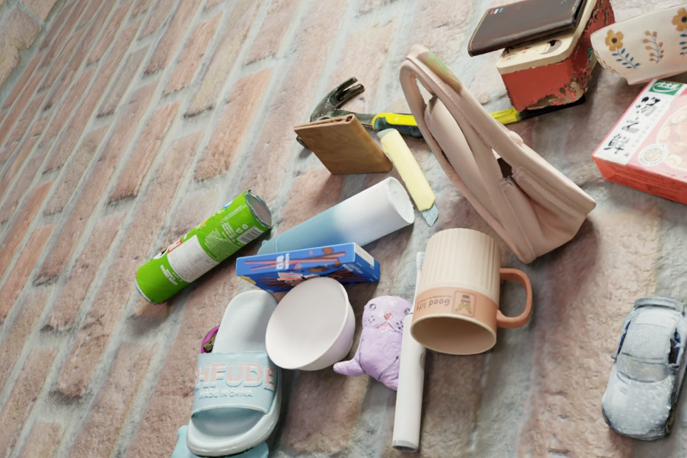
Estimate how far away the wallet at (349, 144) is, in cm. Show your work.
Endpoints: (294, 126), (392, 167)
True size ≈ 14.6 cm
Size in pixels = √((392 - 294)² + (167 - 126)²) = 106 px
Focal length ≈ 680 px
Distance = focal length · true size / size in pixels = 680 · 14.6 / 106 = 93.7 cm
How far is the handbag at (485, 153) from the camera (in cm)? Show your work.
Endpoints: (400, 69), (578, 232)
True size ≈ 24.2 cm
Size in pixels = √((578 - 400)² + (232 - 69)²) = 241 px
Distance = focal length · true size / size in pixels = 680 · 24.2 / 241 = 68.3 cm
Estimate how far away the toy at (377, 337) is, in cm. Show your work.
Endpoints: (390, 295), (366, 375)
True size ≈ 9.2 cm
Size in pixels = √((390 - 366)² + (375 - 295)²) = 84 px
Distance = focal length · true size / size in pixels = 680 · 9.2 / 84 = 74.5 cm
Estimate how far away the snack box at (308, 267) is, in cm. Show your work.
Endpoints: (238, 276), (377, 261)
True size ≈ 17.1 cm
Size in pixels = √((377 - 238)² + (276 - 261)²) = 140 px
Distance = focal length · true size / size in pixels = 680 · 17.1 / 140 = 83.1 cm
